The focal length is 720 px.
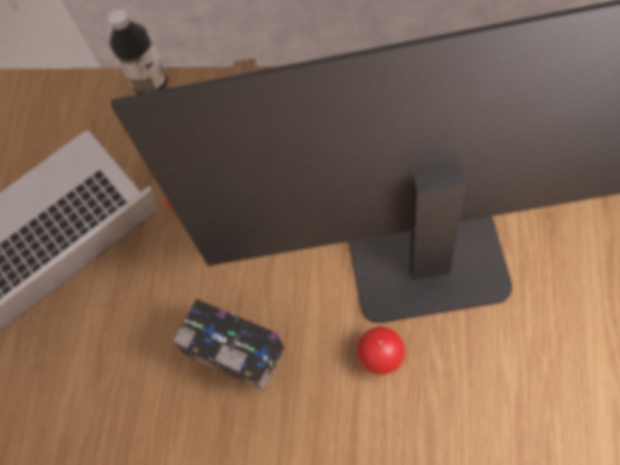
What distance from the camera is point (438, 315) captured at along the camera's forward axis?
105.5 centimetres

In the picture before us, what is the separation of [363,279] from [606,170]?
0.36m

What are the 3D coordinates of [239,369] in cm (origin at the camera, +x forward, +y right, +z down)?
(97.7, -9.8, 18.6)

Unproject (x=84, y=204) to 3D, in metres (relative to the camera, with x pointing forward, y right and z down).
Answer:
(1.185, -0.377, -0.046)

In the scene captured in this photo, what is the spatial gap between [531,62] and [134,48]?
707mm

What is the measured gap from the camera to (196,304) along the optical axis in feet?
3.36

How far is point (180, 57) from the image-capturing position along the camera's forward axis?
1.84 m

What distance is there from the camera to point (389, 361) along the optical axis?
979 millimetres

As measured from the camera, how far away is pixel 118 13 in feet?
3.75

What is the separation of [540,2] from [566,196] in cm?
78.7

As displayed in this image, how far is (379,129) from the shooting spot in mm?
749

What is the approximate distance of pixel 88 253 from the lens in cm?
106.7

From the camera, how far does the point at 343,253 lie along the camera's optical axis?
3.649ft

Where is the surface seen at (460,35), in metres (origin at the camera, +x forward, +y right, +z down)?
(0.639, 0.131, -0.172)

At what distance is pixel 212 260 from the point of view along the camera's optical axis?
3.194ft
